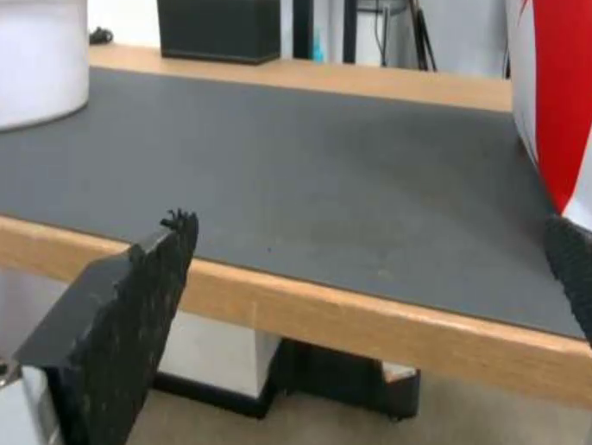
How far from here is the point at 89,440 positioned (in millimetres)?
78

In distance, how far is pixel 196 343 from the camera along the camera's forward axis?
121.4 centimetres

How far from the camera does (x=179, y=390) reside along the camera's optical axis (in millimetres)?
1278

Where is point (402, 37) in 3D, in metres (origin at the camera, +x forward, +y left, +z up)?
(2.630, -0.683, 0.890)

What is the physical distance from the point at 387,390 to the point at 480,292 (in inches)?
39.84

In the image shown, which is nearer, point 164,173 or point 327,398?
point 164,173

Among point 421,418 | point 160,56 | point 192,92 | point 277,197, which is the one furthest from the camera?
point 421,418

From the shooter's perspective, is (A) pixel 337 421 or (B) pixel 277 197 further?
(A) pixel 337 421

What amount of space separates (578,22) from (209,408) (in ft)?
3.98

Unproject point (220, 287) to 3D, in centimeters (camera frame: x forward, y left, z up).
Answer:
(25.0, 4.4, -2.8)

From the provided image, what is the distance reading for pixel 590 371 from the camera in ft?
0.61

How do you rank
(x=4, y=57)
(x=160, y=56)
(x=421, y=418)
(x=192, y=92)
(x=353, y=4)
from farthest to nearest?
1. (x=353, y=4)
2. (x=421, y=418)
3. (x=160, y=56)
4. (x=192, y=92)
5. (x=4, y=57)

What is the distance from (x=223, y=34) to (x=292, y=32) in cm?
37.1

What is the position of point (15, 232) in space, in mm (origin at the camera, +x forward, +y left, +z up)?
(301, 189, -5)

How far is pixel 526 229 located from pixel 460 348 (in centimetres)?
11.0

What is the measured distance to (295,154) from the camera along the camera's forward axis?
0.40m

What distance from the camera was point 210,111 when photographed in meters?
0.52

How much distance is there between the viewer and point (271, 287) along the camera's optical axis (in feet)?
0.78

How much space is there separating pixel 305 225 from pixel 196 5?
0.62 m

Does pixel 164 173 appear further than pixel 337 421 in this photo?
No

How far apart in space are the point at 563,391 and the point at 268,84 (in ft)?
1.77

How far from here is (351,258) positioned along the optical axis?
253 millimetres

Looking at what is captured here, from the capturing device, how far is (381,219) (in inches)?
11.46
